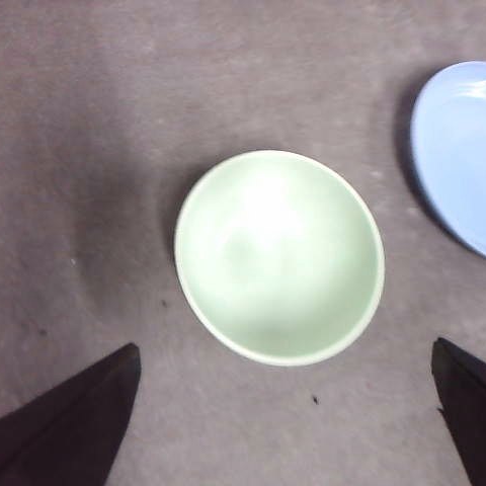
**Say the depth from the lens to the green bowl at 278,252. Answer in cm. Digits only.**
34.1

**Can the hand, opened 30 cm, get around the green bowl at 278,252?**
Yes.

